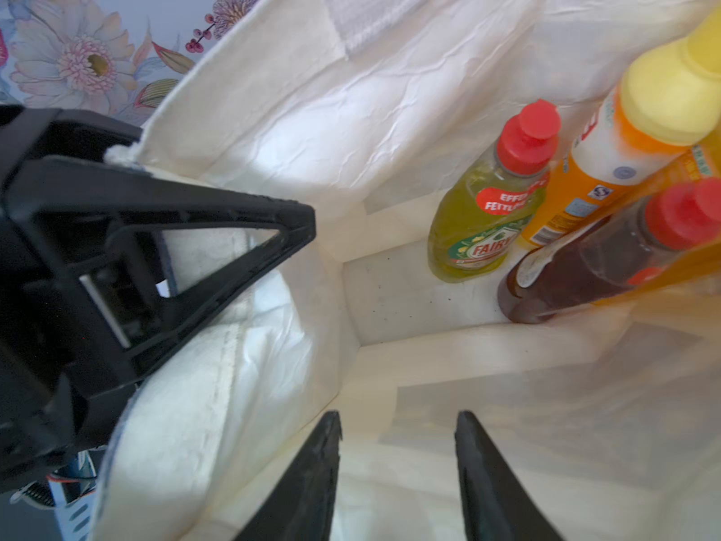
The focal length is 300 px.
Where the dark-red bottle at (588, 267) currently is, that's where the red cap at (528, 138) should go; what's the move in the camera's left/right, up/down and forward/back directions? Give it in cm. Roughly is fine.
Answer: 5 right, then 6 down, then 4 forward
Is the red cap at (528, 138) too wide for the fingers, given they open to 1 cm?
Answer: Yes.
